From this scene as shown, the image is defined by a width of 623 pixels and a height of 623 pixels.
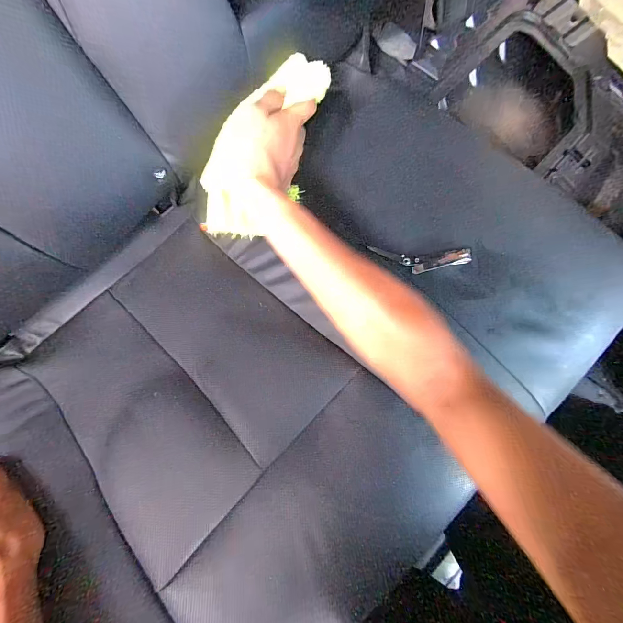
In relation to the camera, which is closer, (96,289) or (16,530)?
(16,530)

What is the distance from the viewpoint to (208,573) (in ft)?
1.016

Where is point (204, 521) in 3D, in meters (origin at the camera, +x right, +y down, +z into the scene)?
(-0.111, 0.218, 0.323)

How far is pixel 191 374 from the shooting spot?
36.3 cm

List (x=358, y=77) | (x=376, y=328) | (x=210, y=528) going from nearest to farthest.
1. (x=376, y=328)
2. (x=210, y=528)
3. (x=358, y=77)

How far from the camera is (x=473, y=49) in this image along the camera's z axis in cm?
58.5

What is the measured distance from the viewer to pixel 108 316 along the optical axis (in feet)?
1.261

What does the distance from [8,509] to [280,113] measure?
47.1cm

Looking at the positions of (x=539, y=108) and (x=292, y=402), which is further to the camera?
(x=539, y=108)

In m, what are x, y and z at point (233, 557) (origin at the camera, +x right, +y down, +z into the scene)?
(-0.079, 0.247, 0.313)

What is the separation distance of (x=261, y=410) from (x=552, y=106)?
76.6 cm

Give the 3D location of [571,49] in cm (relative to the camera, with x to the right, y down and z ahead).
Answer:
(47.7, -48.1, 57.3)

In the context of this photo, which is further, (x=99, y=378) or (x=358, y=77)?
(x=358, y=77)

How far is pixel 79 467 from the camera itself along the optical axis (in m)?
0.339

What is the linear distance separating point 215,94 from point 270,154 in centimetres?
8.2

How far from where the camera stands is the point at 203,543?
31.8 cm

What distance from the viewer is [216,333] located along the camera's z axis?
1.230 feet

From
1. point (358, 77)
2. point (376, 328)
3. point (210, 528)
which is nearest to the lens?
point (376, 328)

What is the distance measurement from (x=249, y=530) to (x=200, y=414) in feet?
0.423

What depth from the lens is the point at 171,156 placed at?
12.87 inches

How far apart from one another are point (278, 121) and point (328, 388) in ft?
0.940

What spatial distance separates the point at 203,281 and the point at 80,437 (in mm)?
222

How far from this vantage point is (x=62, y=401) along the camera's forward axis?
1.194 feet
